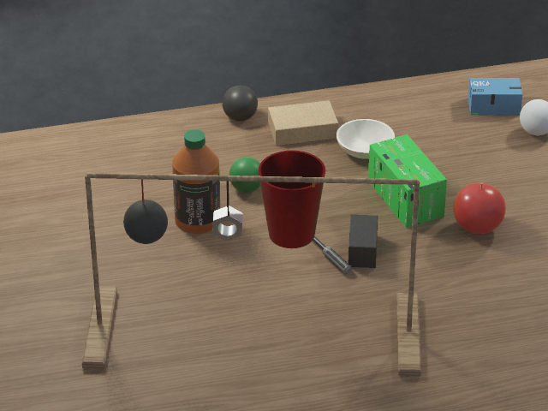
1. Estimate depth: the block @ x=363, y=241. [feet] Number only.
8.4
2. Estimate depth: the ball @ x=240, y=103. [feet] Number only.
9.3
3. In the actual world, the box @ x=495, y=96 is how far from the spot at pixel x=351, y=134? [feet] Number only.
0.8
4. Find the depth of the box @ x=495, y=96. [feet] Number only.
9.4
